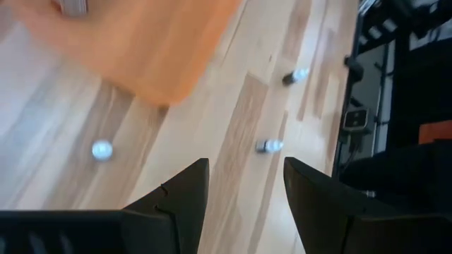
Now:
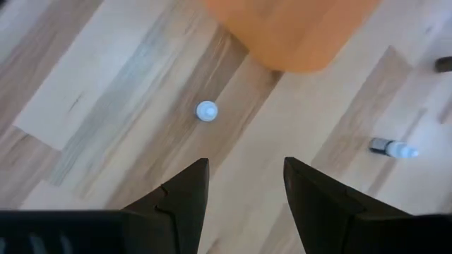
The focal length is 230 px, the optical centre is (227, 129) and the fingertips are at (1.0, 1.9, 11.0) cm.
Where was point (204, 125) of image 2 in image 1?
[106, 165]
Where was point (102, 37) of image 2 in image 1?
out of view
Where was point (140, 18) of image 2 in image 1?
[21, 86]
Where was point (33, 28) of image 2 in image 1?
out of view
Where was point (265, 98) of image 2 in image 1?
[157, 130]
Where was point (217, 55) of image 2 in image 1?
[107, 103]
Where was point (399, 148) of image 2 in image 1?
[271, 144]
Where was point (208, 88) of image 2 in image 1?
[104, 132]
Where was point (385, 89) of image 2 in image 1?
[254, 105]
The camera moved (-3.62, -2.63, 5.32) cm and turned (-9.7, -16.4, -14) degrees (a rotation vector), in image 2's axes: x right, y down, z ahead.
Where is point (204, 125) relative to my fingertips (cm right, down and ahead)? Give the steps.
Same point in image 1: (106, 165)
Lens distortion: small, but the point shifts too little to triangulate reliably
Depth ≈ 23.5 cm
Right of the camera = (x - centre x) · depth / focal length = (204 - 227) · 23.5 / 230 = -2.4 cm
Down from the camera = (y - centre y) · depth / focal length = (125 - 129) · 23.5 / 230 = -0.4 cm
From the fingertips = (right, down, depth) - fingertips = (-2.4, -0.4, 23.5) - (1.0, 1.9, 11.0) = (-3.4, -2.3, 12.5) cm
Is that point where the fingertips would close? no
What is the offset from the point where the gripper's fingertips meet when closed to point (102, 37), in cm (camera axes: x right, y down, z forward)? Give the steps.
Same point in image 1: out of view, so can't triangulate
Depth ≈ 20.4 cm
Right of the camera ≈ -11.2 cm
Down from the camera ≈ -8.3 cm
From the fingertips = (right, down, depth) - fingertips = (-11.2, -8.3, 20.4) - (1.0, 1.9, 11.0) = (-12.2, -10.2, 9.4) cm
Is that point where the fingertips would close? no
